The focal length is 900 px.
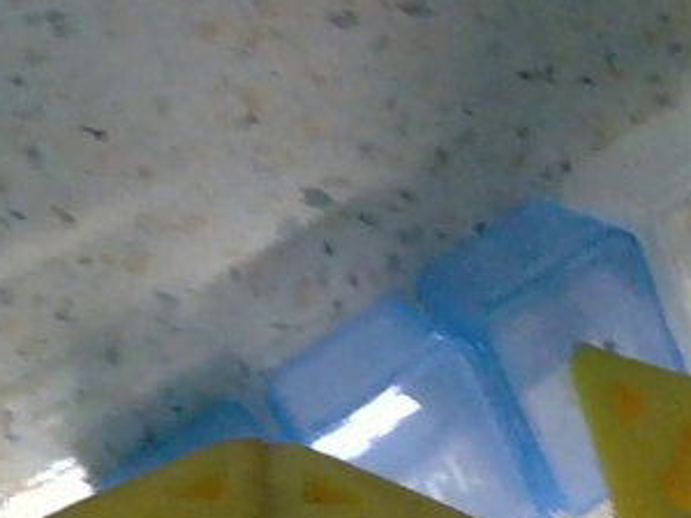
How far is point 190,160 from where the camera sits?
0.12 meters

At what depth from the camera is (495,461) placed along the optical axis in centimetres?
13.4

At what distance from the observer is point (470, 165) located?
0.468 ft

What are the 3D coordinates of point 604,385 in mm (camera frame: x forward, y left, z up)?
(121, -33, -16)

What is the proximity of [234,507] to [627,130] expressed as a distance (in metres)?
0.10

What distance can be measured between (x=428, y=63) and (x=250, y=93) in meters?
0.03

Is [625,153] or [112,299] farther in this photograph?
[625,153]

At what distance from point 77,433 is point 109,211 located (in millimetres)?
33

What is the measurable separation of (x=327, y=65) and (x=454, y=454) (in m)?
0.06

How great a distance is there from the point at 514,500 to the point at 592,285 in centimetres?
3.3

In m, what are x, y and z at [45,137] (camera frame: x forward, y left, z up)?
(0.115, 0.040, 0.016)

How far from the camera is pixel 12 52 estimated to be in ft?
0.36

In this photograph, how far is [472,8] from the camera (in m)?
0.14

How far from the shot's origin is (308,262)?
13.7 cm

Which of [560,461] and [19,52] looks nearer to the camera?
[19,52]

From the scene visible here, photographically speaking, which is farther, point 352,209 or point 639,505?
point 352,209

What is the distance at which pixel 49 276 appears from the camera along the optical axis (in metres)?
0.12

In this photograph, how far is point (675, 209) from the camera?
13.3 cm

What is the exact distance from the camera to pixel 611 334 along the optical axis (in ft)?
0.44

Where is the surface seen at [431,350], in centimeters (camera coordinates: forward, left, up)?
(12.7, -1.1, -1.2)

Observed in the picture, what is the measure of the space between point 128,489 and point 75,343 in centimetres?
5.1
